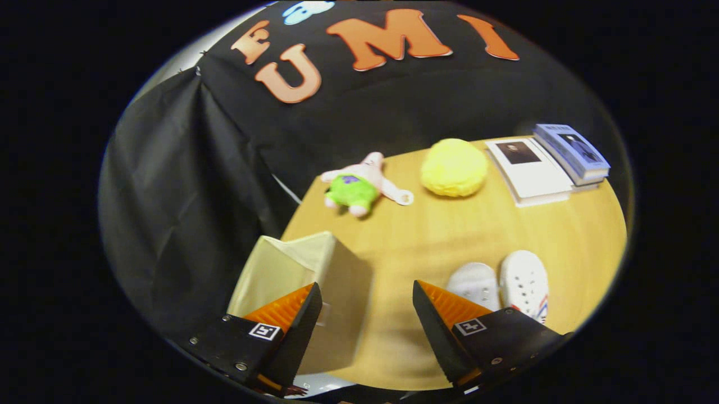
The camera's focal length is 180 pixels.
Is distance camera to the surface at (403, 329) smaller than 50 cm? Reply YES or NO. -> YES
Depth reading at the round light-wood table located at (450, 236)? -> 35.6 cm
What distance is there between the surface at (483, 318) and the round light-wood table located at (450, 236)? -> 31.5 cm
